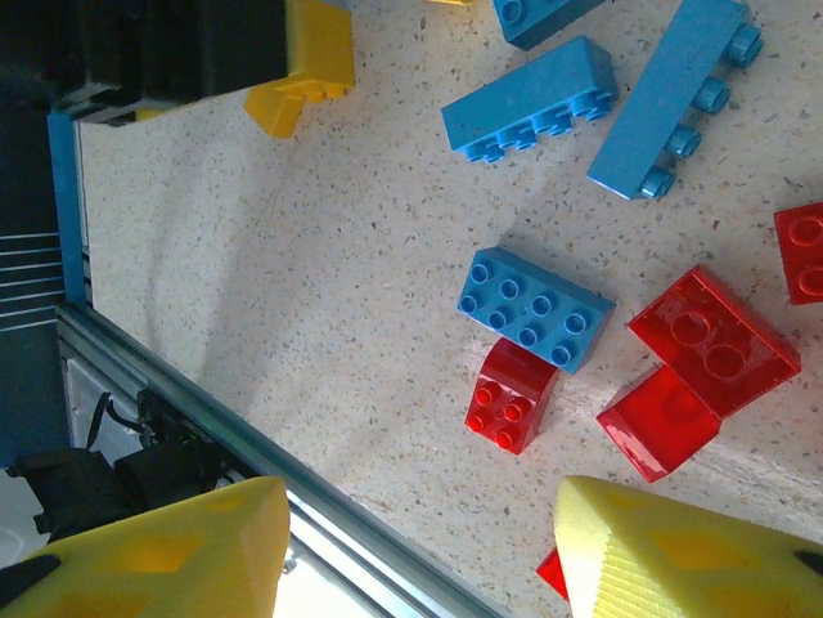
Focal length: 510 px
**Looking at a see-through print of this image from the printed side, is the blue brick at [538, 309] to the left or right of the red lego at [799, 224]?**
Left

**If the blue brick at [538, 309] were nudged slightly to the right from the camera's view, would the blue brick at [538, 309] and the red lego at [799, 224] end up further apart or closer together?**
Closer together

